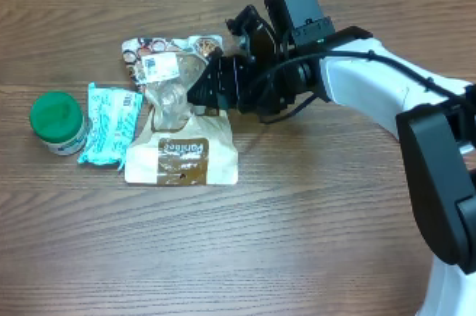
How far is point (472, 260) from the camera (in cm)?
50.7
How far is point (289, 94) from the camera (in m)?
0.817
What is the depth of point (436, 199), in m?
0.501
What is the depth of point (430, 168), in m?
0.493
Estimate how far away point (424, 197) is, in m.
0.520
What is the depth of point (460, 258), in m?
0.497
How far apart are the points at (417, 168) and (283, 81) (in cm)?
31.2
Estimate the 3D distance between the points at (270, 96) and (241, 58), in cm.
6.1
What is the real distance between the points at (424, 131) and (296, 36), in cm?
28.2
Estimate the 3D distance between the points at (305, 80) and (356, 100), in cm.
7.6
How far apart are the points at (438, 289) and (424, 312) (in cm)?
6.7
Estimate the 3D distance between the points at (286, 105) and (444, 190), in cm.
39.8
